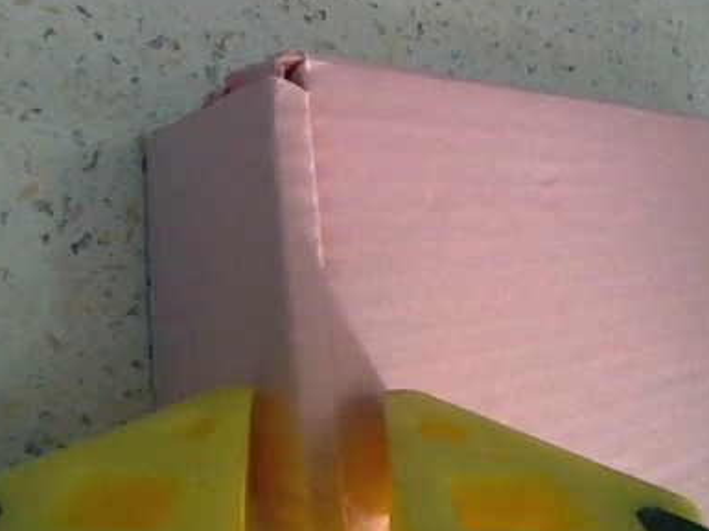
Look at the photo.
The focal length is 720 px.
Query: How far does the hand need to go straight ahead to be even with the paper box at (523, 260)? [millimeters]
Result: ~29 mm
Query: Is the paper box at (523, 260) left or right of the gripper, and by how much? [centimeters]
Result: Right: 3.3 cm
